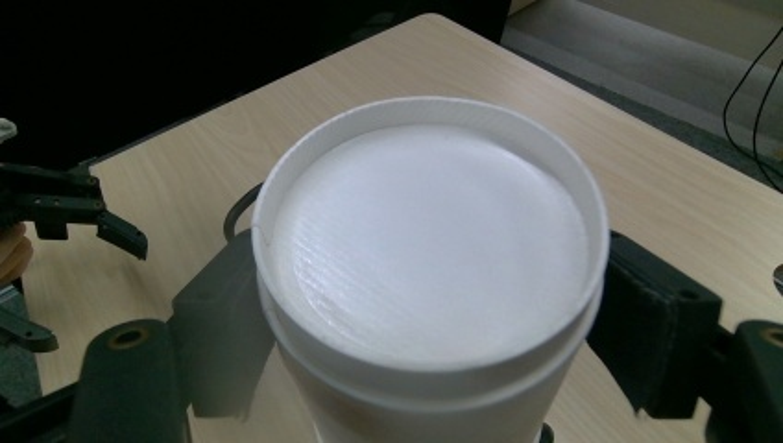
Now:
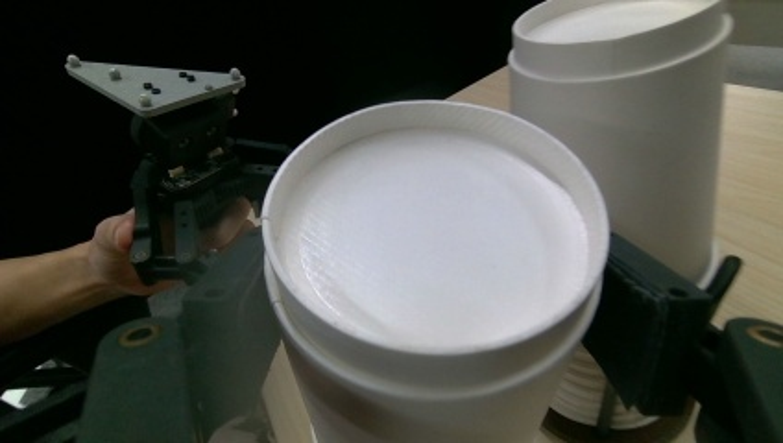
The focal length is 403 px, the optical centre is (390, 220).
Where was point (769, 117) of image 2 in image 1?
[627, 150]
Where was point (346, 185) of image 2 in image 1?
moved
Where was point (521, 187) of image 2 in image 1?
moved
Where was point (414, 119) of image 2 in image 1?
moved
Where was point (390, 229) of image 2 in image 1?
moved
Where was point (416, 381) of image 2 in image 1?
moved
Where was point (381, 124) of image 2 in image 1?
moved
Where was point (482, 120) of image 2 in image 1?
moved
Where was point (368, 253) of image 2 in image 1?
moved
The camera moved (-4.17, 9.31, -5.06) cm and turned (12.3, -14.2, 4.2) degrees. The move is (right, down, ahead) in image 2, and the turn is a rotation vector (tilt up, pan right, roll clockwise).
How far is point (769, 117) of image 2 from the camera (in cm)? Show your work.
Match in image 1: (627, 150)
Lens distortion: small
Corrected for the turn = (627, 150) rotated by (-12.3, 14.2, -4.2) degrees = (776, 208)
Parallax in y = 208 - 117 = 91 px
Pixels from centre = 208 - 220 = -12 px
Depth = (focal length * move down - pixels from centre * move ahead) / parallax = (403 * 9.31 - (-12) * (-5.06)) / 91 = (3751.93 - 60.72) / 91 = 3691.21 / 91 = 40.6 cm
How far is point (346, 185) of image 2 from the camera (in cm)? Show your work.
Match in image 1: it moved, so can't triangulate
Estimated depth: about 8.4 cm
